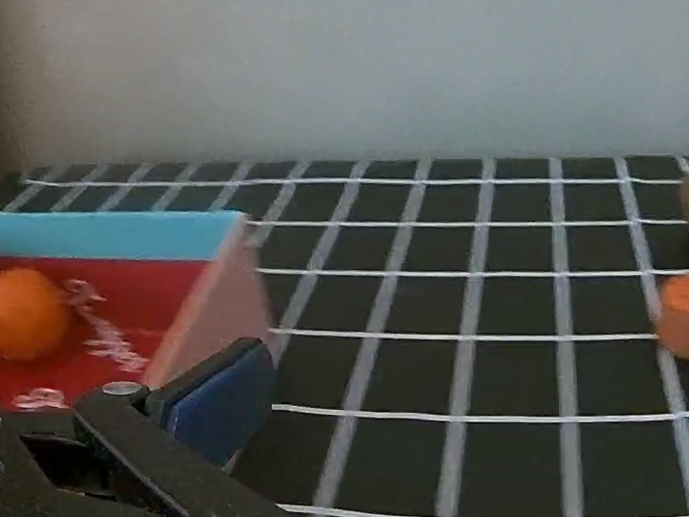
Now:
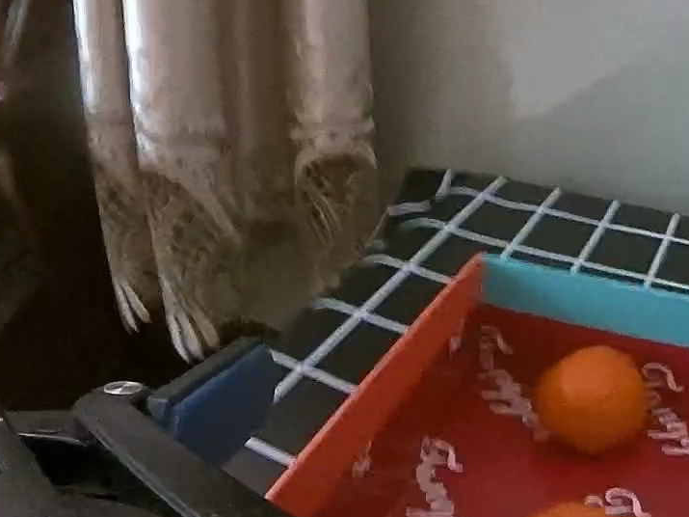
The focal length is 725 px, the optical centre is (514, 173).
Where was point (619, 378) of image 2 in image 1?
[30, 294]
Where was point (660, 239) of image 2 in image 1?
[174, 187]
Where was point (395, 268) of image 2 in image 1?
out of view
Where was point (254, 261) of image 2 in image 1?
out of view
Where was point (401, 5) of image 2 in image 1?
out of view
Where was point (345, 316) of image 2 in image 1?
out of view
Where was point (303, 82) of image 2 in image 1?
out of view
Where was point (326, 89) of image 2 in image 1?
out of view
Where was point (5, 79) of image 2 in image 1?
out of view
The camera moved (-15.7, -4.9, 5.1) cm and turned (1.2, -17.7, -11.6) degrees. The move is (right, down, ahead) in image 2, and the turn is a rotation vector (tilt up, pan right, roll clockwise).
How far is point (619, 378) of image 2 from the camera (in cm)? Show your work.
Match in image 1: (30, 294)
Lens distortion: too large to triangulate
Estimated depth ≈ 23.9 cm
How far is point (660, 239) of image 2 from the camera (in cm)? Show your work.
Match in image 1: (174, 187)
Lens distortion: too large to triangulate
Estimated depth ≈ 40.6 cm
